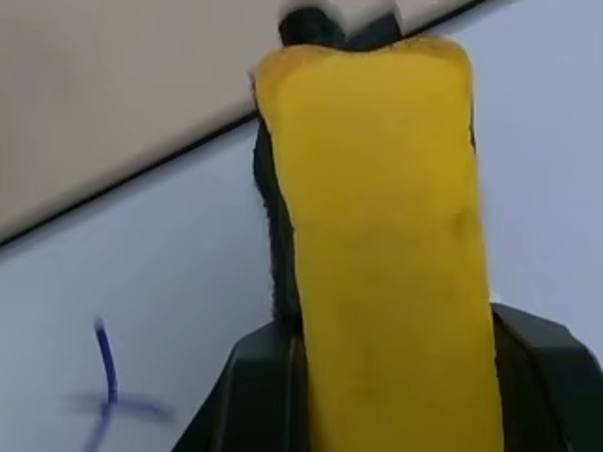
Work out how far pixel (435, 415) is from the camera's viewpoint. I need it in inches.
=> 3.3 in
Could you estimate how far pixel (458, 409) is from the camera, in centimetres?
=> 8.4 cm
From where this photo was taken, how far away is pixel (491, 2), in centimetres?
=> 16.4 cm
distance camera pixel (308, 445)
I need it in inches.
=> 3.3 in
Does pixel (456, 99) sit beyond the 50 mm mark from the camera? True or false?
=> True
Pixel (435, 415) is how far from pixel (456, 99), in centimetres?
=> 4.0 cm
